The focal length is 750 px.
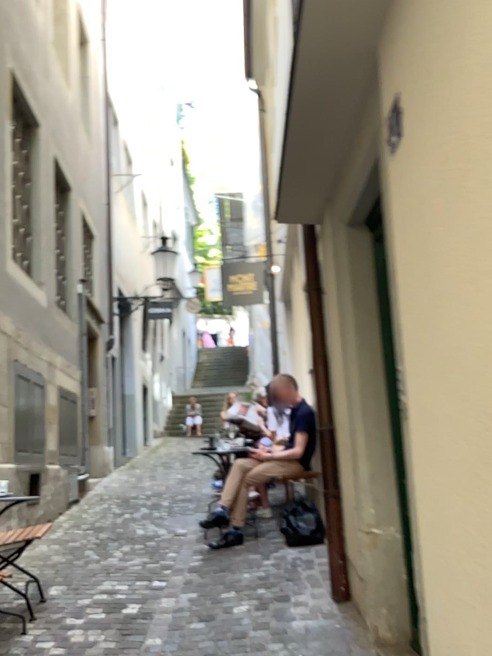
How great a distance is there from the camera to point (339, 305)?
13.1 ft

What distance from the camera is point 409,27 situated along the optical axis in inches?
89.0

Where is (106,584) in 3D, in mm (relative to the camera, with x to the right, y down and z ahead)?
(-916, 1684, 4846)

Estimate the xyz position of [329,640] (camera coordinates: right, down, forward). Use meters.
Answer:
(0.41, 1.53, 3.60)

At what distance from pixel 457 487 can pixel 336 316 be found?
2.14 m

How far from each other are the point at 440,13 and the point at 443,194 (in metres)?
0.45

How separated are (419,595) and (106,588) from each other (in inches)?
111

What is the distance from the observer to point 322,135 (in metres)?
3.38

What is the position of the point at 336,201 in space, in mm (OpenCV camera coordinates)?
(493, -689, 4146)

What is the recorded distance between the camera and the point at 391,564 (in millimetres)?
3400

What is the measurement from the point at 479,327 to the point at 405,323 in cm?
75

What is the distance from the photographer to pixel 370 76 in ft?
9.16

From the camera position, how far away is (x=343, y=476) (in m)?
3.90

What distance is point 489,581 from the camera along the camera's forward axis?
1.71 m

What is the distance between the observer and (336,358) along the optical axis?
4.01m

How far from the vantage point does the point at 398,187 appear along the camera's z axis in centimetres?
251
